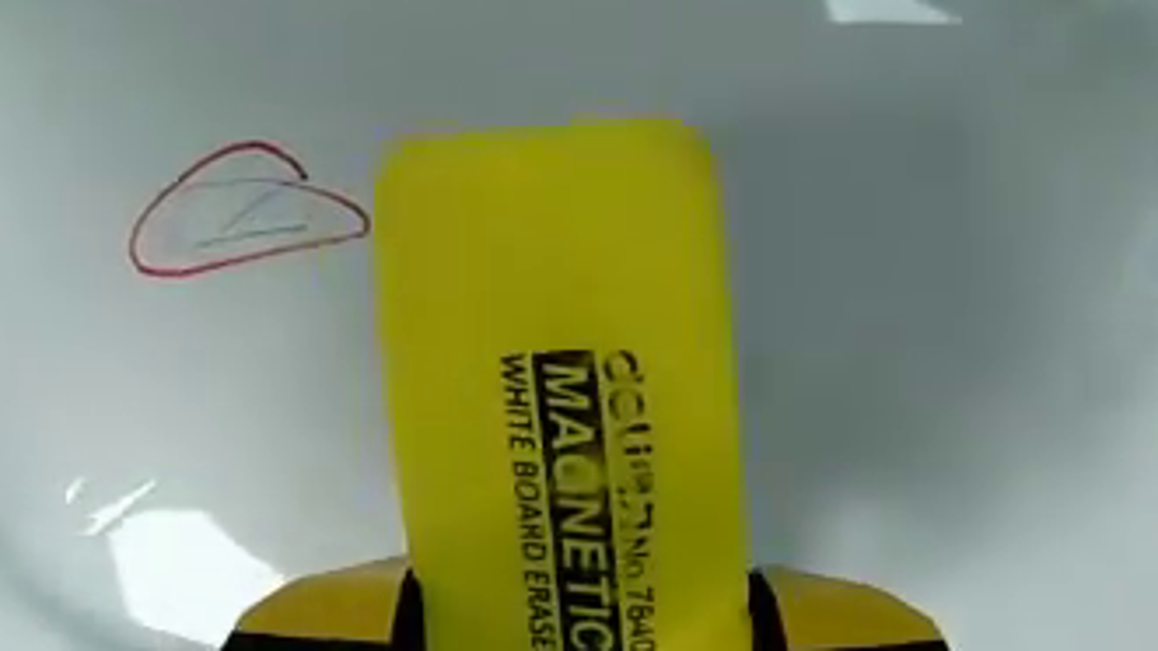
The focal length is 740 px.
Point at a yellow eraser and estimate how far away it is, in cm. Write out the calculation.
Position in the image: (551, 257)
Edges: (400, 491), (735, 465)
Apparent span = sqrt((735 - 400)^2 + (491 - 465)^2) = 336 px
Physical span ≈ 4.6 cm
Depth = focal length * physical span / apparent span = 740 * 4.6 / 336 = 10.1 cm
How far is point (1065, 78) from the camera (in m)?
0.170
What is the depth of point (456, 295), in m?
0.098
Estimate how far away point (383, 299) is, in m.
0.098
